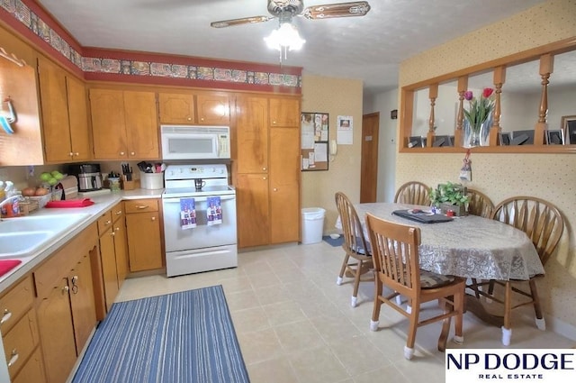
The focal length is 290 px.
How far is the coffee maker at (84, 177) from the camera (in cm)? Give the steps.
Edge pixels: (67, 172), (101, 172)
Actual size: about 34.8 cm
Apparent size = 101 - 67 = 34 px
Distance = focal length * actual size / apparent size = 290 * 34.8 / 34 = 296.8 cm
